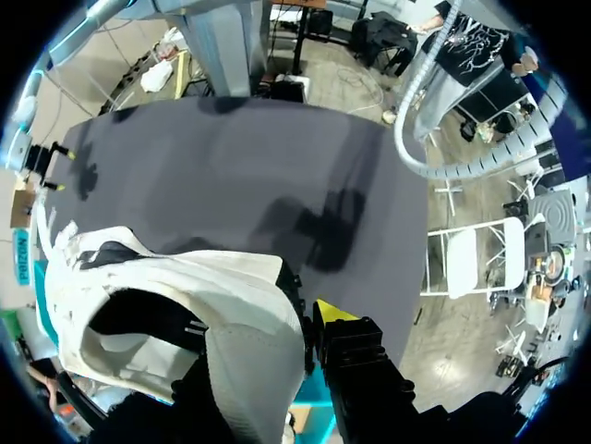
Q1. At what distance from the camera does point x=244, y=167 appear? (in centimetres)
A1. 42.0 cm.

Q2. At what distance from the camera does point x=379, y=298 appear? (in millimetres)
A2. 413 mm.

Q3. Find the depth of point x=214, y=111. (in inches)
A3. 17.0 in.

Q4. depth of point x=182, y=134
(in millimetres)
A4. 417 mm.

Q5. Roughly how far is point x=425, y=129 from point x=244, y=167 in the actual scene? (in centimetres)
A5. 141.3 cm.

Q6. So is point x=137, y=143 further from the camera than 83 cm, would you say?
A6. No.

